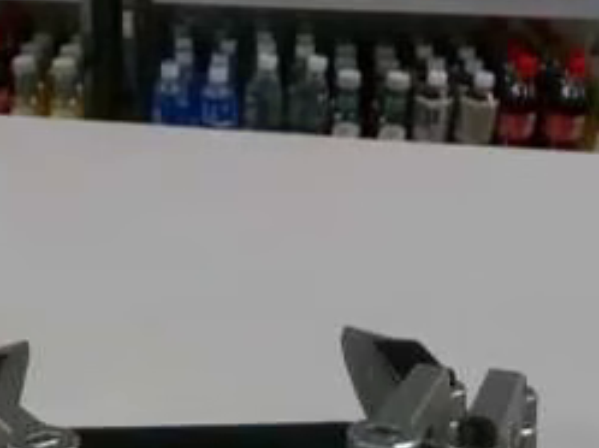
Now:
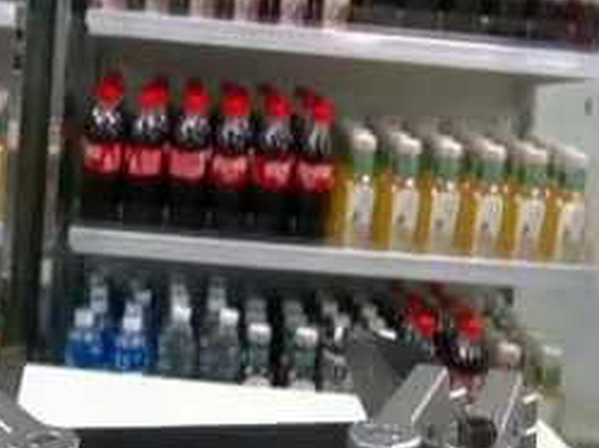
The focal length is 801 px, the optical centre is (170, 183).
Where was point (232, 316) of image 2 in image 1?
[320, 62]
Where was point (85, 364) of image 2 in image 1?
[172, 119]
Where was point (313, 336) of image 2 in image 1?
[405, 79]
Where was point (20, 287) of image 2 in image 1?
[103, 41]
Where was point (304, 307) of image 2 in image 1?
[396, 50]
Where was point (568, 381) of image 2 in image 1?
out of view
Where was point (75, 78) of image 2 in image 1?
out of view
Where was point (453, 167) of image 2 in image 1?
out of view
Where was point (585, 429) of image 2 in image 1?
out of view
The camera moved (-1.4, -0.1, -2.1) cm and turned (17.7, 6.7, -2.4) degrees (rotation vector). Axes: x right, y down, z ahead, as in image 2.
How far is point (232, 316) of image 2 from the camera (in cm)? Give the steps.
Match in image 1: (320, 62)
Lens distortion: small
Without the rotation = (320, 62) rotated by (-17.7, -6.7, 2.4) degrees = (224, 316)
Disparity in x = 224 - 232 = -8 px, too small to triangulate
Depth by eye ~ 133.5 cm
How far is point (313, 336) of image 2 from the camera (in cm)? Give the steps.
Match in image 1: (405, 79)
Lens distortion: small
Without the rotation = (405, 79) rotated by (-17.7, -6.7, 2.4) degrees = (306, 336)
Disparity in x = 306 - 313 = -7 px, too small to triangulate
Depth by eye ~ 133.7 cm
